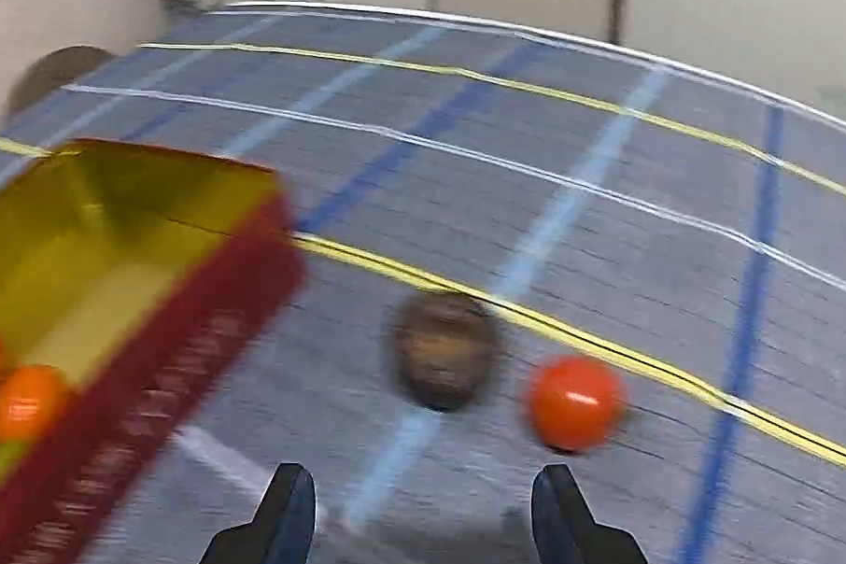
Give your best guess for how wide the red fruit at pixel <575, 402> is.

Around 0.032 meters

